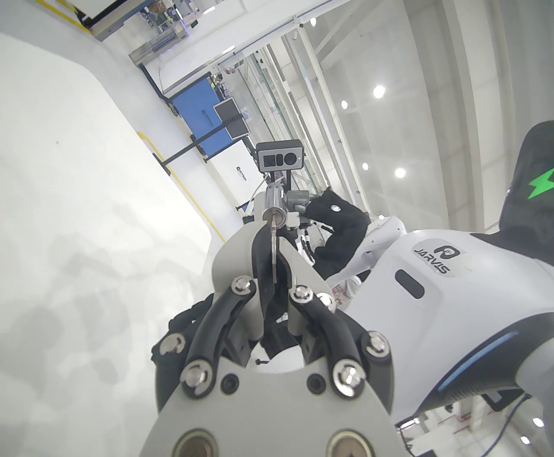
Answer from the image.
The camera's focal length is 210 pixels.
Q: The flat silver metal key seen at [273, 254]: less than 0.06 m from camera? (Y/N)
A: N
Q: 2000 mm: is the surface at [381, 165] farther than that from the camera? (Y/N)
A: Y
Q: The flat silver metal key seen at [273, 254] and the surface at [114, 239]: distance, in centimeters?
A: 33.6 cm
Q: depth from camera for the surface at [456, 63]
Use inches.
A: The depth is 114.4 in.
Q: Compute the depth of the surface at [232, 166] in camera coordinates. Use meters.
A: About 4.577 m from the camera.
